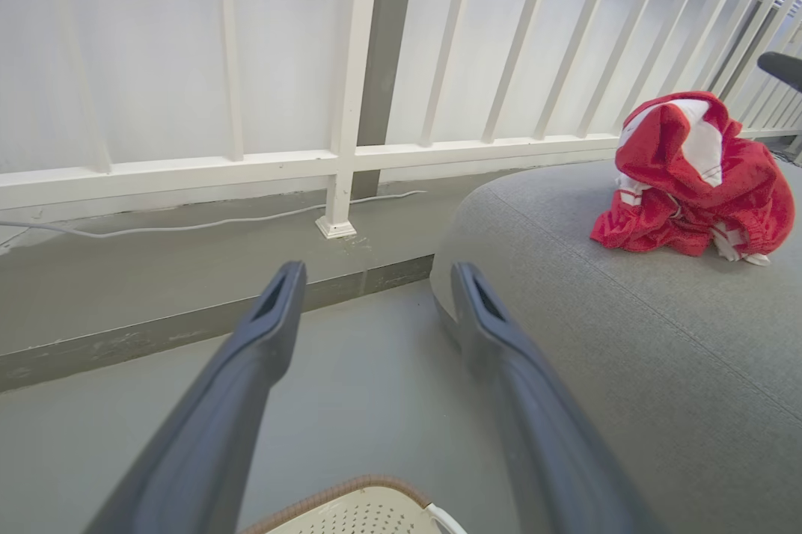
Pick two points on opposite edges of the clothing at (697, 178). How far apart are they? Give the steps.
True size ~ 17.4 cm
Edges: (689, 255), (707, 92)
Size in the image = sqrt((707 - 689)**2 + (255 - 92)**2) = 164 px
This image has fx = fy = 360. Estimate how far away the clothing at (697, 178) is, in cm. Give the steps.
Depth = focal length * true size / size in the image = 360 * 17.4 / 164 = 38.2 cm
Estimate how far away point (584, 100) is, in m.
1.08
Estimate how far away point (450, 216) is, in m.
0.95
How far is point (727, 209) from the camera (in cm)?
38.1
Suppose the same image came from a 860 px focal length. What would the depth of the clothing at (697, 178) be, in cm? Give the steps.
Depth = focal length * true size / size in the image = 860 * 17.4 / 164 = 91.2 cm
